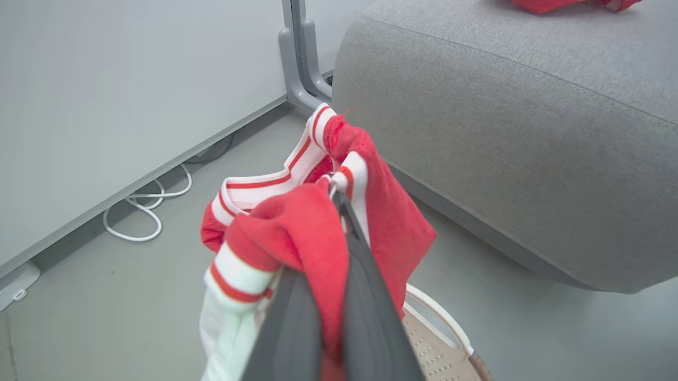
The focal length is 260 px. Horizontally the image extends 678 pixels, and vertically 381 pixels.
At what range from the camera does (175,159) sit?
0.553m

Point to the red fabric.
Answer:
[391, 222]

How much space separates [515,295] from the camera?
0.435 metres

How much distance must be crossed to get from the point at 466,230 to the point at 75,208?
0.736 metres

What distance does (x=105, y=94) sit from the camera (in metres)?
0.401

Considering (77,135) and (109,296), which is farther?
(109,296)

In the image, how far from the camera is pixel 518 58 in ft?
0.937

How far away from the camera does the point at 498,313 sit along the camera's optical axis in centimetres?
42.0

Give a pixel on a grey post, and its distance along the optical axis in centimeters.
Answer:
(302, 64), 70.2 centimeters

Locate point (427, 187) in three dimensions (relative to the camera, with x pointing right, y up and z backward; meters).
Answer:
(0.152, -0.009, -0.441)

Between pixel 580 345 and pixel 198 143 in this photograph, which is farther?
pixel 198 143

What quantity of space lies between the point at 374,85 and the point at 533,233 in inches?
12.29

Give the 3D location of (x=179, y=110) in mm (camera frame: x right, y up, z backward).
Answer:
(-318, 143, -509)

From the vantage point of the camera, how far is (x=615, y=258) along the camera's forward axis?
0.286m

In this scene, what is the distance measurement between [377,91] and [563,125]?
0.796 feet

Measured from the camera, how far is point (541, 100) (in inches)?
10.78

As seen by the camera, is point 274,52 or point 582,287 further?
point 274,52

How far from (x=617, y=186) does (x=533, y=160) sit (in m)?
0.080

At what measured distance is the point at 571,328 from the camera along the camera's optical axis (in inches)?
15.69

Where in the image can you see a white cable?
(160, 224)
